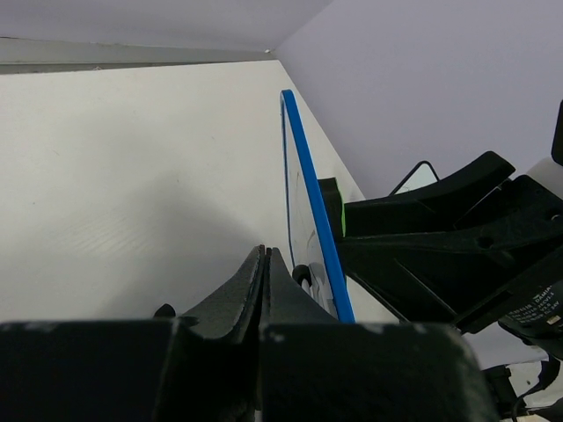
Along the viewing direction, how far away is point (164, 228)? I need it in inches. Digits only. 10.7
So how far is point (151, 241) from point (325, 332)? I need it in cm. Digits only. 24.5
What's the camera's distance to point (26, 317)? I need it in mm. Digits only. 171
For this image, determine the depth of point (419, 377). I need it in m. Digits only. 0.030
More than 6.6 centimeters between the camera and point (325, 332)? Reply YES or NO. NO
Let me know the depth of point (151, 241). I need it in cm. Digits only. 25.6
